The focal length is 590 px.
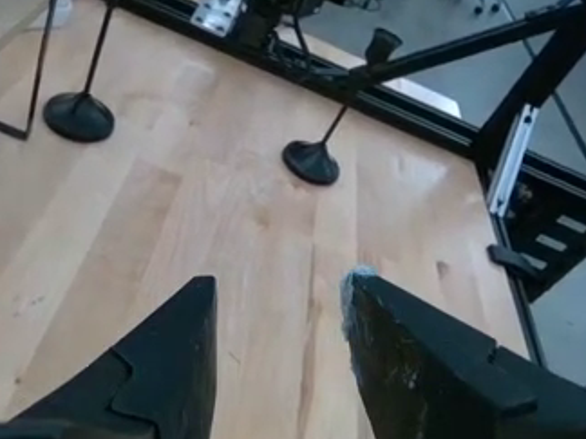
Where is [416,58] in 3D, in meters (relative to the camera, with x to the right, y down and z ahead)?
(0.159, -0.211, 0.778)

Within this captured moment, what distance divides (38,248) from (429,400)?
16.13 inches

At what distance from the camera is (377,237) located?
0.632 metres

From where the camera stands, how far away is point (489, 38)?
0.761 metres

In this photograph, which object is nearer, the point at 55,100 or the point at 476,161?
the point at 55,100

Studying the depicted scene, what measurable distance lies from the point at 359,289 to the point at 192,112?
0.569 metres

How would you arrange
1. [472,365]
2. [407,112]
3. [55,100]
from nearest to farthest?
1. [472,365]
2. [55,100]
3. [407,112]

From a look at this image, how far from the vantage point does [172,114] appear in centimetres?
62.6

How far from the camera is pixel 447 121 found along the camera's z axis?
0.880 m

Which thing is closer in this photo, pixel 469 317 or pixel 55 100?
pixel 55 100

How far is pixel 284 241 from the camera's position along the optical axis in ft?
1.840

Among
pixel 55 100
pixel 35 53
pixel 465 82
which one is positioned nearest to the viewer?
pixel 55 100

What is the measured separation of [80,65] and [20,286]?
1.016 feet

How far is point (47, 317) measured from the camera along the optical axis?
0.392 meters

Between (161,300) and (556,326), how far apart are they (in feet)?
7.087

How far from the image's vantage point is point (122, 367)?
0.226ft

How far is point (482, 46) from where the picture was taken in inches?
30.17

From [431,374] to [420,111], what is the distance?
830mm

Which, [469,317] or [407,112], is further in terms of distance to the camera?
[407,112]

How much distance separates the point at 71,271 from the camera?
427mm

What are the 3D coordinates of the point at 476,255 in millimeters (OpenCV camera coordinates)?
(203, 40, 689)

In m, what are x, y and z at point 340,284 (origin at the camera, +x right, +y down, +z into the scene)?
(0.042, 0.059, 0.553)

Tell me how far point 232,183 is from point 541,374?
1.731 feet
